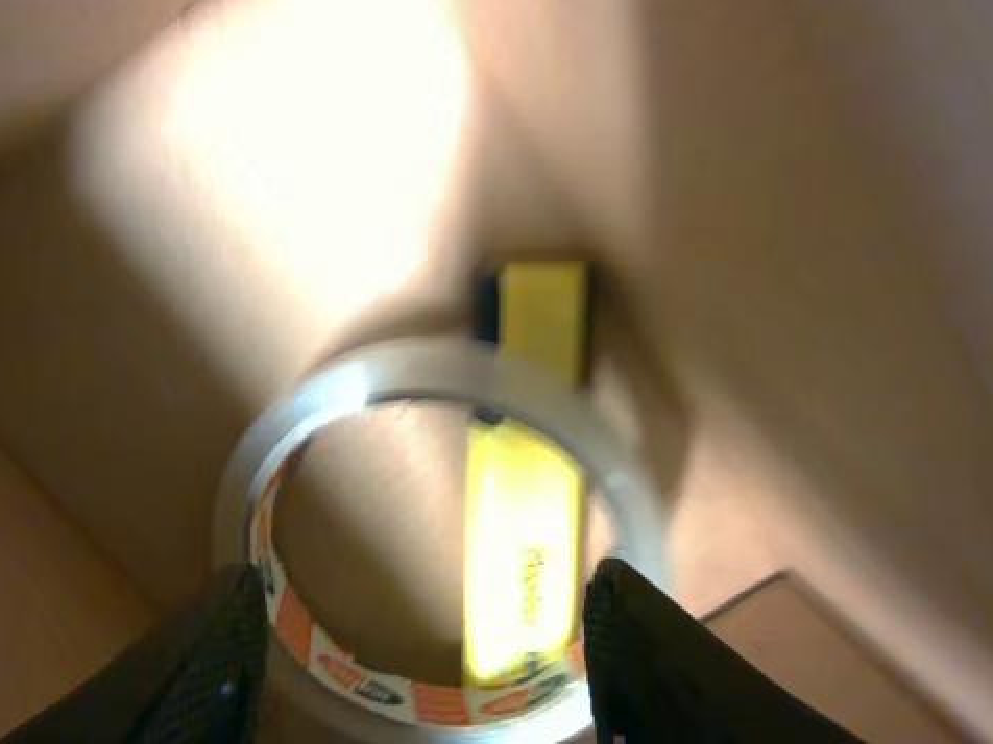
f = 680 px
How far do the fingertips need to slide left or right to match up with the yellow highlighter?
22 mm to the right.
Project the fingertip-to-yellow highlighter vector onto the approach axis: how long is it?
About 56 mm.
How far are the gripper fingertips from the white tape roll?
About 50 mm.
